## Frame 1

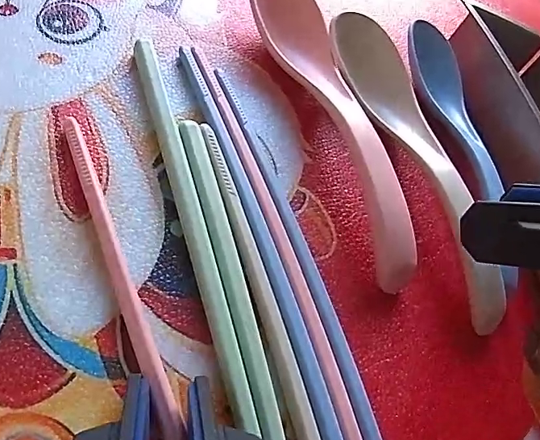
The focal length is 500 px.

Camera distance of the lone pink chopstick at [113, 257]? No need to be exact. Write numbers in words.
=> Fourteen centimetres
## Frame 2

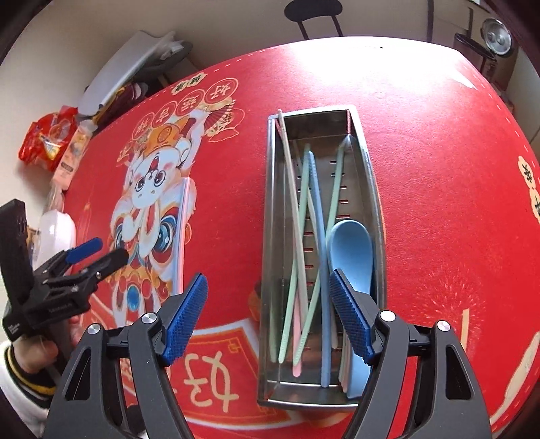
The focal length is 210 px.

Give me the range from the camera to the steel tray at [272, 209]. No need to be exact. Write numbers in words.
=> Eighteen centimetres
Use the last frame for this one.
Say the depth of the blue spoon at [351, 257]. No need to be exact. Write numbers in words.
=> Fifteen centimetres
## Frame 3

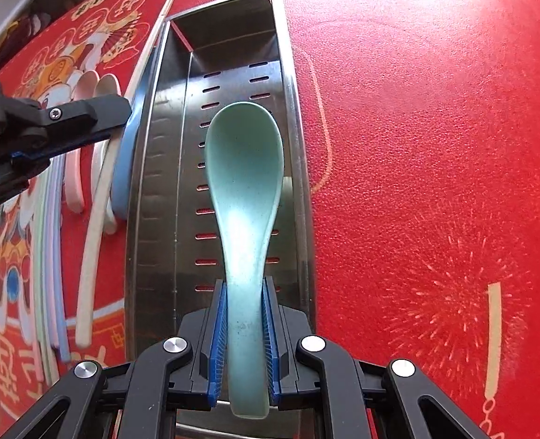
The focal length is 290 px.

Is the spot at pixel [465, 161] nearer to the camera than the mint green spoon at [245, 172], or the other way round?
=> The mint green spoon at [245, 172]
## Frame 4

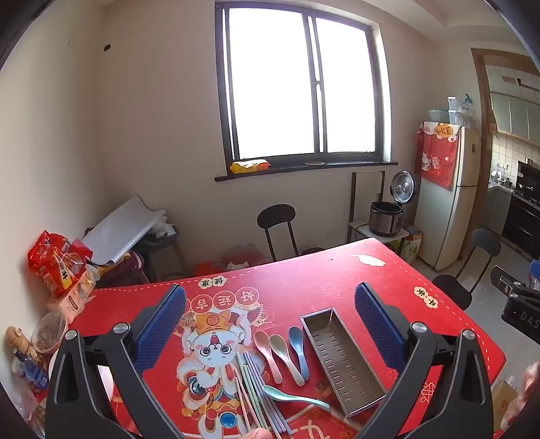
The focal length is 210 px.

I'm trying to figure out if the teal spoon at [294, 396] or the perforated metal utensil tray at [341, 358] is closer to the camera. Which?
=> The teal spoon
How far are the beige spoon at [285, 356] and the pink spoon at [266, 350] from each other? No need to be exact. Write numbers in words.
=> Five centimetres
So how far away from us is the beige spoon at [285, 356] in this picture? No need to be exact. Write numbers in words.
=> Forty centimetres
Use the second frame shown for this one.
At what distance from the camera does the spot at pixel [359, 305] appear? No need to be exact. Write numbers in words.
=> Eight centimetres
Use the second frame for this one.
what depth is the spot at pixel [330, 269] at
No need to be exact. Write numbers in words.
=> Sixteen centimetres
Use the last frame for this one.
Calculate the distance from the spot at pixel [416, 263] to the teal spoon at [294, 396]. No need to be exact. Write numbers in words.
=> Two hundred centimetres
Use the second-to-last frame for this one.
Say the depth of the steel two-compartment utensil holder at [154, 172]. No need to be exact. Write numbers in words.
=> Sixteen centimetres
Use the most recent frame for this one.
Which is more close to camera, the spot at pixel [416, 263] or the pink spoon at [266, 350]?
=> The pink spoon at [266, 350]
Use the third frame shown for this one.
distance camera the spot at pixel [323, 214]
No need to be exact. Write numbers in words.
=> Sixteen centimetres
